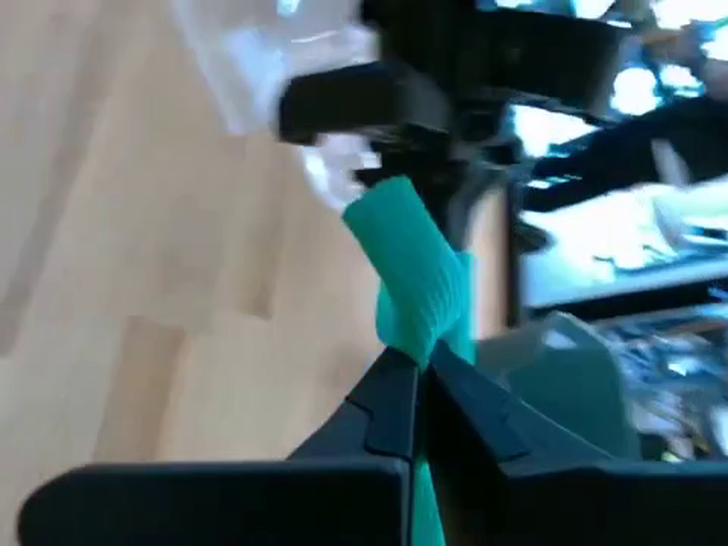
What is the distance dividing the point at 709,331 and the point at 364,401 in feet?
12.026

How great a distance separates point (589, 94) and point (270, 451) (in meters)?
0.254

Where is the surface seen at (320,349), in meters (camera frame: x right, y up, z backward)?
(-0.030, -0.054, -0.344)

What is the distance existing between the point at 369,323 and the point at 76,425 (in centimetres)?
21.4

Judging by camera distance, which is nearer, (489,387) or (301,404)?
(489,387)

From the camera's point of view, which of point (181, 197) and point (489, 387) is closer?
point (489, 387)

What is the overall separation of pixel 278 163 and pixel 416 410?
0.981 feet

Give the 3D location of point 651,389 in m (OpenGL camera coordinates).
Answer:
(1.940, -0.783, -3.248)

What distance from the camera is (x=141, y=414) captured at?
0.247m

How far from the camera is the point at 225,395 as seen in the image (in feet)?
0.929

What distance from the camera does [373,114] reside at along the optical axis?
15.2 centimetres

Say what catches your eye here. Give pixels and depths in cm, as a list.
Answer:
- flat strip (413,337): 9.6 cm
- roll (387,214): 10.1 cm

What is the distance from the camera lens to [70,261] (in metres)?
0.237

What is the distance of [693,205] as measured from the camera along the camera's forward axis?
3672 millimetres

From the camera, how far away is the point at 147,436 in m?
0.247

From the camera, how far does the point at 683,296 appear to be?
5.817 ft

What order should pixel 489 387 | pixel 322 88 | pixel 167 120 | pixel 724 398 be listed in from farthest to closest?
1. pixel 724 398
2. pixel 167 120
3. pixel 322 88
4. pixel 489 387

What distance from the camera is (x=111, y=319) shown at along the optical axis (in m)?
0.246
